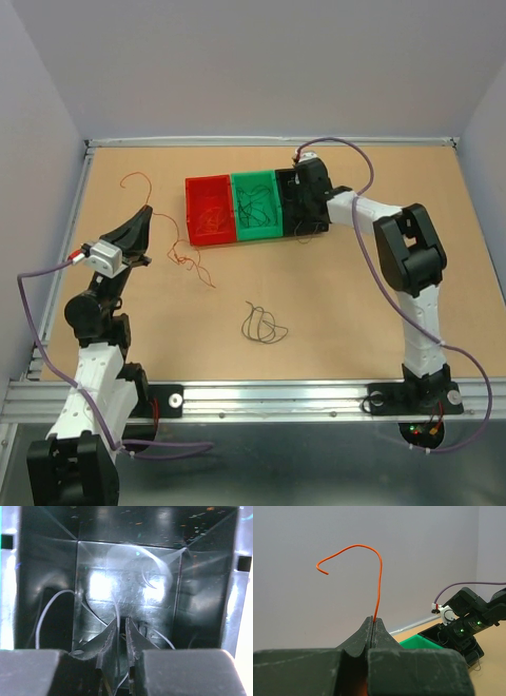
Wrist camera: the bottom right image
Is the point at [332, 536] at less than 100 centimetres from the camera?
yes
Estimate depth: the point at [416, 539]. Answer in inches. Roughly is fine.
28 inches
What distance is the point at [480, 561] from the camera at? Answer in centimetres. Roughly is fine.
88 centimetres
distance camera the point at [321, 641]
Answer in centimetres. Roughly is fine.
65 centimetres
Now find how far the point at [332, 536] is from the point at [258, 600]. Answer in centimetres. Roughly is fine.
34 centimetres
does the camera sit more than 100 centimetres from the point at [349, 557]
no
